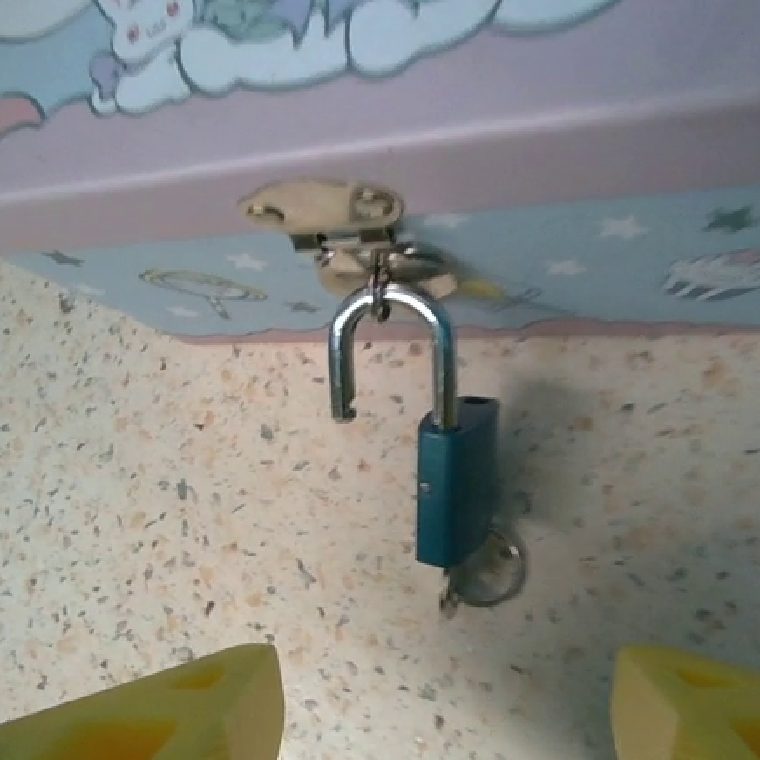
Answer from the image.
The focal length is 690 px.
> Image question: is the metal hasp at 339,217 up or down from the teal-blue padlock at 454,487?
up
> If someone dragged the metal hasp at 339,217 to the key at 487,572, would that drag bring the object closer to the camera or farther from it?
farther
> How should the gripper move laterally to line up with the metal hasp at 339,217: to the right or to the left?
left
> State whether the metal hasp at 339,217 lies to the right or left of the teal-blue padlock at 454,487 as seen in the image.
left
